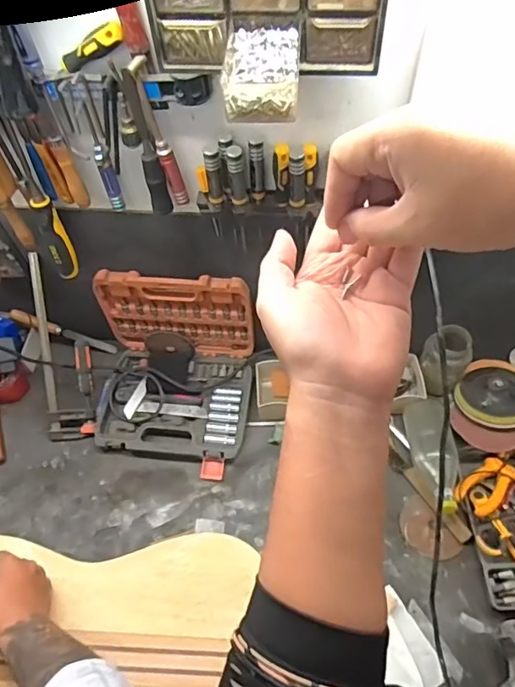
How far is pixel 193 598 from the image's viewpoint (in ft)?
2.270

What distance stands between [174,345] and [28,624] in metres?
0.472

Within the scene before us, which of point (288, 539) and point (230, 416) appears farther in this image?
point (230, 416)

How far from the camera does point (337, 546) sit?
301mm

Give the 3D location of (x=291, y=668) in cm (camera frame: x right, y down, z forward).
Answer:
(1.9, 18.3, 28.5)

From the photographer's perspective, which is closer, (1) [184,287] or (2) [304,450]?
(2) [304,450]

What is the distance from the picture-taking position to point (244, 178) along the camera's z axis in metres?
0.600

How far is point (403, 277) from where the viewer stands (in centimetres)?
35.6

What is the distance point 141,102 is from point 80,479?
23.20 inches

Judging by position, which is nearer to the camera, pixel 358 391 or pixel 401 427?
pixel 358 391

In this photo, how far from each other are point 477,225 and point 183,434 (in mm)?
659

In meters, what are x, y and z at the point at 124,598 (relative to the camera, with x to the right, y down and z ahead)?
(-0.177, 0.339, 0.674)

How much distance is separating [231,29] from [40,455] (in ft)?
2.388

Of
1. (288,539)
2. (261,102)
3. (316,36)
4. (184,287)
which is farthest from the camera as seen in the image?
(184,287)

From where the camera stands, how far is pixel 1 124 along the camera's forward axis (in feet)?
1.907

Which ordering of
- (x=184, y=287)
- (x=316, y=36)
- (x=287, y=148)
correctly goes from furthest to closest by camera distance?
(x=184, y=287), (x=287, y=148), (x=316, y=36)

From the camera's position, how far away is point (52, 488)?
831 mm

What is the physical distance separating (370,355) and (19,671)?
47.6 cm

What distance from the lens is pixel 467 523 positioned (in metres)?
0.742

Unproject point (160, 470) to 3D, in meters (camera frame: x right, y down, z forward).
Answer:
(-0.159, 0.207, 0.828)

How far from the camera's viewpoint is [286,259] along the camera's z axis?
371mm

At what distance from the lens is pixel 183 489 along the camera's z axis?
816mm

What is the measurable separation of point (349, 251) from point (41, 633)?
49.7 centimetres
